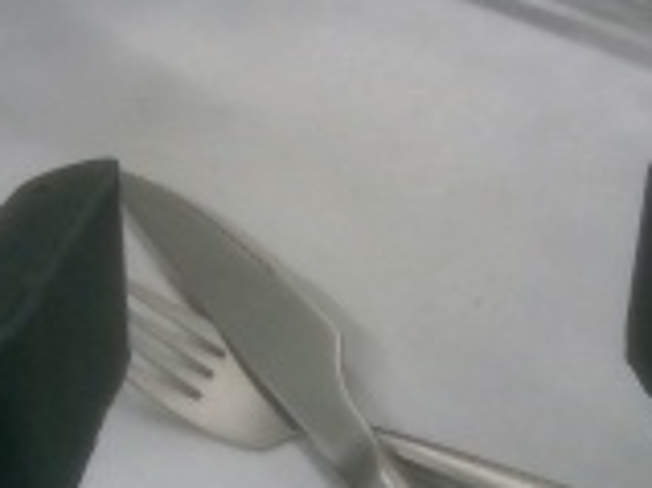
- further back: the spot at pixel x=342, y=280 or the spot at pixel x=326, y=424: the spot at pixel x=342, y=280
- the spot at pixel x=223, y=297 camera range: 9 inches
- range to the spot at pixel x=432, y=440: 8 inches
